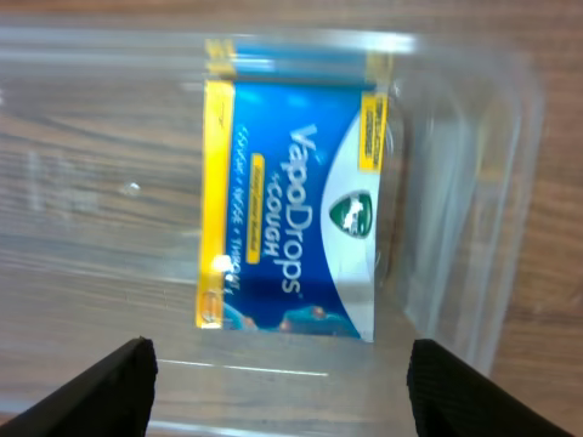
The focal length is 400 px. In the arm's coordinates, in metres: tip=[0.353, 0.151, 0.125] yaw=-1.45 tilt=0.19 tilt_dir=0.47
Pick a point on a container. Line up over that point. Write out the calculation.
Container: at (45, 107)
Where the gripper would land: (289, 247)
Offset right in the picture: about -0.138 m
Offset up in the picture: about 0.061 m
Picture right, in the arm's axes = (cos(yaw), sin(yaw)) = (cos(-1.45), sin(-1.45)) = (0.121, -0.993)
Picture up, in the arm's axes = (-sin(yaw), cos(yaw)) = (0.993, 0.121)
Move = offset right * picture right + offset up * picture up = -0.138 * (0.121, -0.993) + 0.061 * (0.993, 0.121) = (0.044, 0.144) m
Target = tip + move = (0.353, 0.151) + (0.044, 0.144) = (0.397, 0.295) m
Distance to move = sqrt(0.044^2 + 0.144^2) = 0.151 m
Lined up before the move (within 0.02 m)? 0.151 >= 0.02, so no
